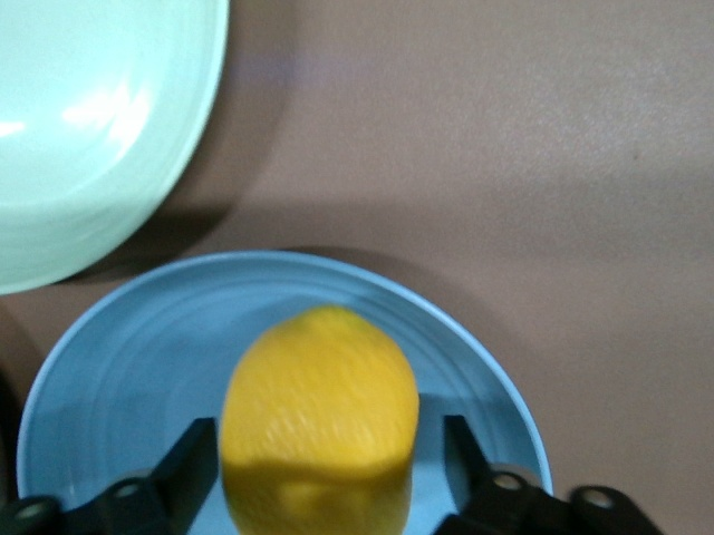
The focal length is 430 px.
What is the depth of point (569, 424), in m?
0.166
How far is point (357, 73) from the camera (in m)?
0.148
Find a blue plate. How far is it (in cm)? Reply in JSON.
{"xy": [142, 367], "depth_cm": 16.7}
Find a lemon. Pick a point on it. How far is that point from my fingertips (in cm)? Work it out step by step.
Where the fingertips would meet: at (331, 426), depth ≈ 16.4 cm
Lemon: at (320, 409), depth ≈ 12.1 cm
Forward = object depth - fingertip depth = 12.1 - 16.4 = -4.3 cm
Right of the fingertips ≈ 0.0 cm
Down from the fingertips ≈ -2.0 cm
Distance = sqrt(forward^2 + right^2 + down^2) = sqrt((-4.3)^2 + 0.0^2 + (-2.0)^2) = 4.7 cm
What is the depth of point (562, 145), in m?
0.146
